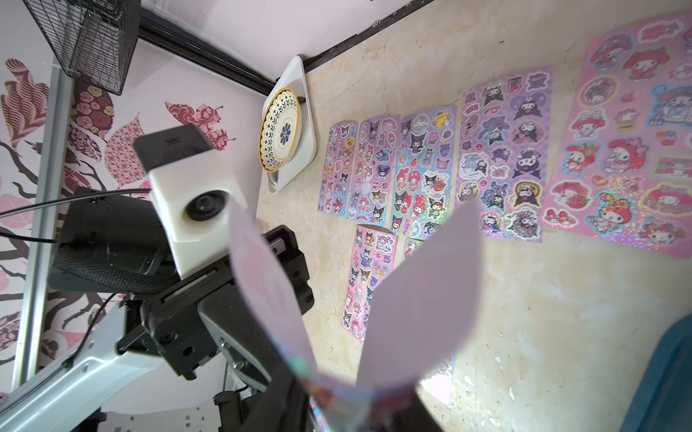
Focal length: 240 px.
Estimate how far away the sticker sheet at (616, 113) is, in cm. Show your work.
Real span ≈ 17.4 cm
Edge pixels: (616, 30), (616, 241)
Span in the image = 241 - 30 = 211 px
Depth = focal length × real span / span in the image = 240 × 17.4 / 211 = 19.8 cm
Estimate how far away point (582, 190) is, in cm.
21.9
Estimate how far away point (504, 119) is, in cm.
26.9
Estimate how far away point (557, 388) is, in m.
0.218
